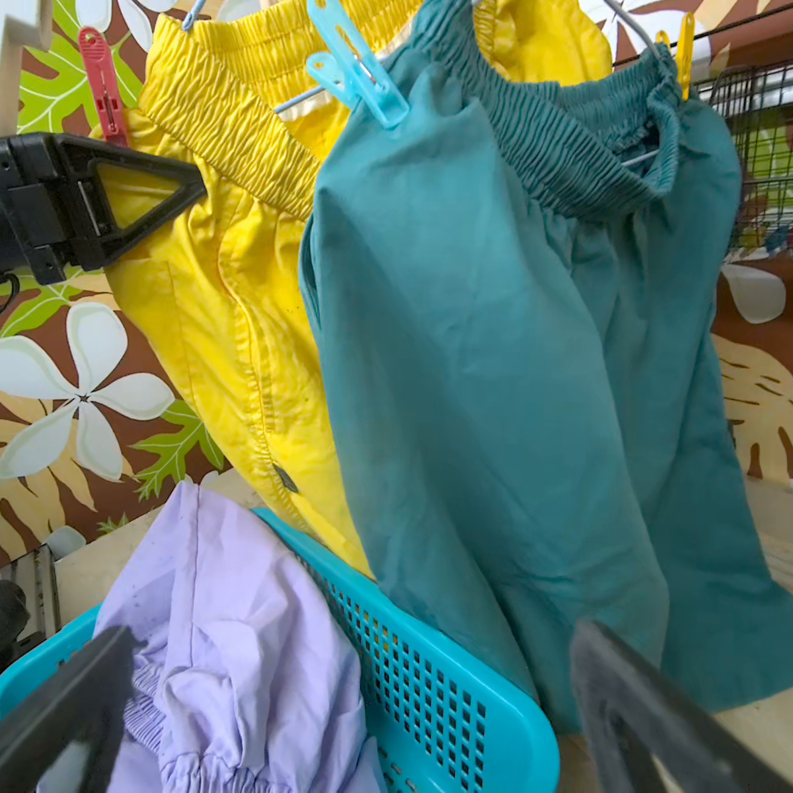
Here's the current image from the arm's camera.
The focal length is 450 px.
Trading the positions of the red clothespin at (95, 51) and the light blue clothespin at (346, 70), which of them, the light blue clothespin at (346, 70) or the red clothespin at (95, 51), moves to the left? -> The light blue clothespin.
If this shot were printed on clear film and looked at from the front, would the red clothespin at (95, 51) appear on the left or right of the light blue clothespin at (346, 70)? -> Left.
